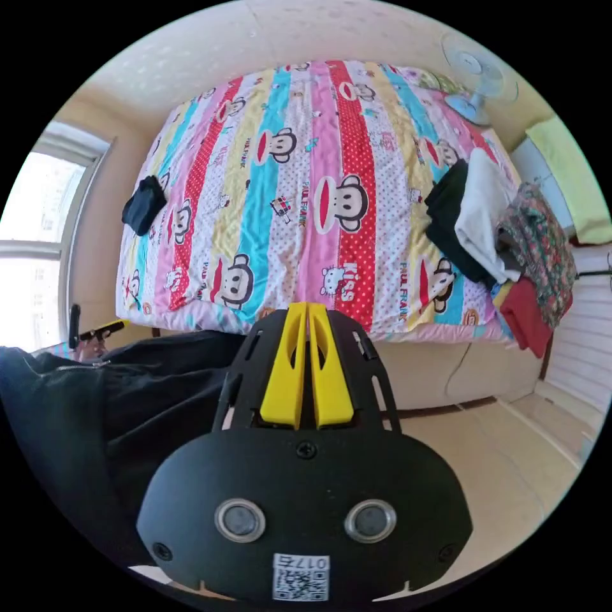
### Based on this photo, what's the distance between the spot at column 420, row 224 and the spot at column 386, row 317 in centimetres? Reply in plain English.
~30.1 centimetres

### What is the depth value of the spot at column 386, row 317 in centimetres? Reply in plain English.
It's 44.1 centimetres away.

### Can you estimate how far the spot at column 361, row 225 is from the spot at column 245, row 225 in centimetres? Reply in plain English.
roughly 35.4 centimetres

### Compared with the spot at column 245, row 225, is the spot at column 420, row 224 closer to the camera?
yes

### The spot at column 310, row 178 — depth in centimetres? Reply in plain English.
I'd estimate 46.3 centimetres.

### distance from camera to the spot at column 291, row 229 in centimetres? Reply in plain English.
48.3 centimetres from the camera.

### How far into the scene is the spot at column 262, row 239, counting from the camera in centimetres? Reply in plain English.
It's roughly 49.9 centimetres from the lens.

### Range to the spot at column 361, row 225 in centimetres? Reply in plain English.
The spot at column 361, row 225 sits about 45.6 centimetres away.

